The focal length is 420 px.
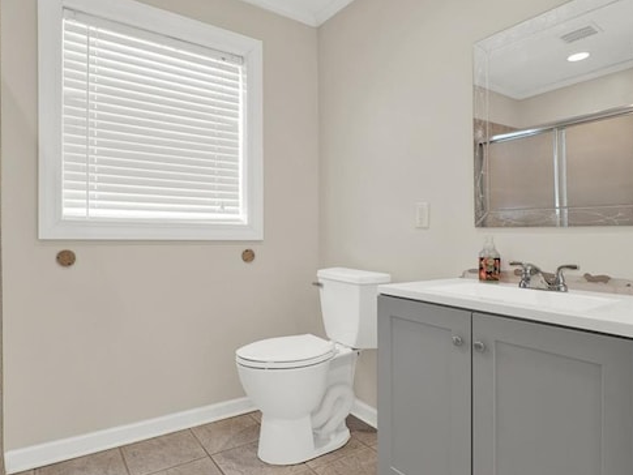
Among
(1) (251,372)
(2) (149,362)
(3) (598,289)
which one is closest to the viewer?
(3) (598,289)

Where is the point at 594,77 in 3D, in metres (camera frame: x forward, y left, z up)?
(1.43, -0.92, 0.53)

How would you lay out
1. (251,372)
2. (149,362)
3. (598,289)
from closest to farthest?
(598,289) < (251,372) < (149,362)

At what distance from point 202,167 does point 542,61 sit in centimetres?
166

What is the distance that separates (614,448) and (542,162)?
979 mm

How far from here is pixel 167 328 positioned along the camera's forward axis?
2196 mm

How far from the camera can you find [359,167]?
2.38 meters

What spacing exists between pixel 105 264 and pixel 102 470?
2.99 ft

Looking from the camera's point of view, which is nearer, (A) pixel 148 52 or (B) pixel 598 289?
(B) pixel 598 289

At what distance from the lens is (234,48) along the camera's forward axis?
2394 millimetres

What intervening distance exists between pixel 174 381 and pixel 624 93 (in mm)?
2273

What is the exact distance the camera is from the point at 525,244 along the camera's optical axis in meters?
1.62

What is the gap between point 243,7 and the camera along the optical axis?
95.5 inches

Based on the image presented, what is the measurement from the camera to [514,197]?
166cm

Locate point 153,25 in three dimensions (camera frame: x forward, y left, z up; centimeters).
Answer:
(214, 84, 108)

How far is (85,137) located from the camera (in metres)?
1.97

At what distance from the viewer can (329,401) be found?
2064 mm

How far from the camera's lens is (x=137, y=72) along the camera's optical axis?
6.97ft

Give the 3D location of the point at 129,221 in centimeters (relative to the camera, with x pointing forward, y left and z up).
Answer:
(207, 92, 8)

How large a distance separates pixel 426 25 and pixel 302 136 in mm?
968

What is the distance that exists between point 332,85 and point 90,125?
138 cm

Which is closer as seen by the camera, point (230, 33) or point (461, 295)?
point (461, 295)
